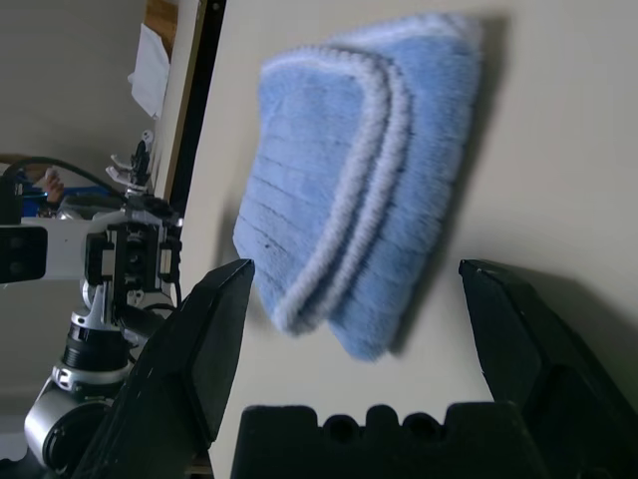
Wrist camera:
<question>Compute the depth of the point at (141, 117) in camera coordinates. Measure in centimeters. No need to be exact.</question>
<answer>Close to 250 cm.</answer>
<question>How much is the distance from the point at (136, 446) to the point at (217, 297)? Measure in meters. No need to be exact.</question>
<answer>~0.04 m</answer>
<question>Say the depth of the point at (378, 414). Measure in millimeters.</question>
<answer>67 mm or so.</answer>
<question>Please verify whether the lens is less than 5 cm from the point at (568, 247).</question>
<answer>No.</answer>
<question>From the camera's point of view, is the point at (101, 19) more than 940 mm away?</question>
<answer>Yes.</answer>
